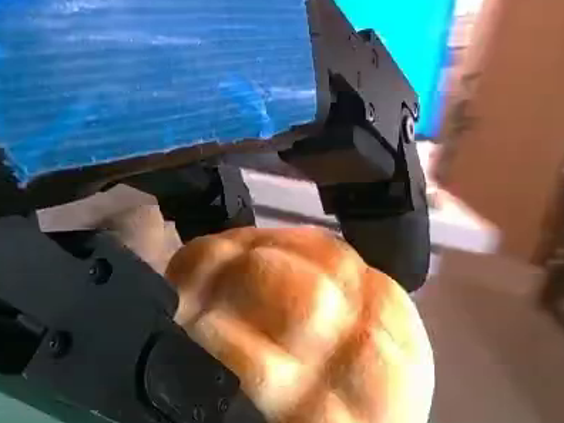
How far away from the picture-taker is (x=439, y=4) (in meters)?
1.230

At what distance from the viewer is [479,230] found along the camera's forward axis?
3.895ft

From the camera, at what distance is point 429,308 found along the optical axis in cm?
288.3

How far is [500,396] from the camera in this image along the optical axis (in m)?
2.092

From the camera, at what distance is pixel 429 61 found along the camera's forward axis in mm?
1256

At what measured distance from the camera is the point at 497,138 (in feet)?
12.556

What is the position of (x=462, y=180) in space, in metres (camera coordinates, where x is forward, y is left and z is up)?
(3.942, -1.296, 0.224)

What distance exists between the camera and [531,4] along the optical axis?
142.99 inches

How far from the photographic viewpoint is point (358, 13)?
1236 millimetres

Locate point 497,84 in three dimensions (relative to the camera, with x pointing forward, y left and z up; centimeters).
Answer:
(378.8, -149.3, 87.6)

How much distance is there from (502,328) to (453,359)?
0.636 metres

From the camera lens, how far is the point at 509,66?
147.53 inches

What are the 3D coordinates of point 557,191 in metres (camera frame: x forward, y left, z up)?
(3.671, -1.875, 0.136)
